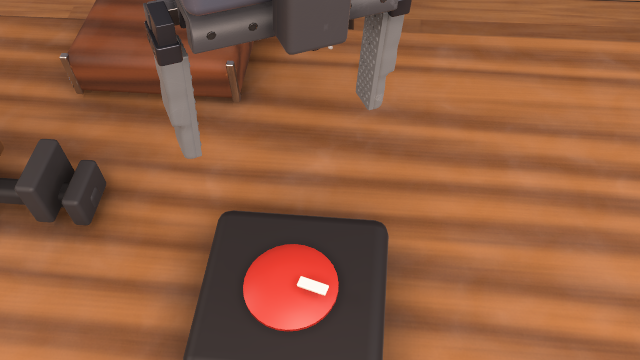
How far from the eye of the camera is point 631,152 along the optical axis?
58.1cm

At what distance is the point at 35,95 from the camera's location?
0.659 m

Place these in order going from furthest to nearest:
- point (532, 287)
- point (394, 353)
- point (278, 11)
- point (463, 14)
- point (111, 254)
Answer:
point (463, 14) > point (111, 254) > point (532, 287) > point (394, 353) > point (278, 11)

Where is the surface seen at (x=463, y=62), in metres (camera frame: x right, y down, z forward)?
(0.157, -0.128, 0.666)

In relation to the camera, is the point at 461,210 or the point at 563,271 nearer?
the point at 563,271

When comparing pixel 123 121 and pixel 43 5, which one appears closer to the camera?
pixel 123 121

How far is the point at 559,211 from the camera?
21.35 inches

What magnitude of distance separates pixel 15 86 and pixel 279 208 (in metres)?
0.342

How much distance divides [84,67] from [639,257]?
0.551m

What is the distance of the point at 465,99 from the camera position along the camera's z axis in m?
0.632

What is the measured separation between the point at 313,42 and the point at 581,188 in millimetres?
369

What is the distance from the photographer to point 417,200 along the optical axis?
555mm

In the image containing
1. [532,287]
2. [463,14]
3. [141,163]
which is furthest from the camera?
[463,14]

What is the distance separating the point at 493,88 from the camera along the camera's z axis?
2.100 ft

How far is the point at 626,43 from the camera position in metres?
0.676

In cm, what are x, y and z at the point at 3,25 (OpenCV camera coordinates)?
(-38.1, -18.6, 73.6)

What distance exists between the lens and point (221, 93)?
0.633 metres

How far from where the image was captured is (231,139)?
609mm

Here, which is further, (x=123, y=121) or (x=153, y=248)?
(x=123, y=121)

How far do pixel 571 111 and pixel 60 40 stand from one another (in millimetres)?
574

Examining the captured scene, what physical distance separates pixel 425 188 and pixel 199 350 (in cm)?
25.4

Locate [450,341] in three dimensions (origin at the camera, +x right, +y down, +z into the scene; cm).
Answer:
(10.1, 12.5, 47.2)

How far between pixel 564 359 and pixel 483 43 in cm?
36.5
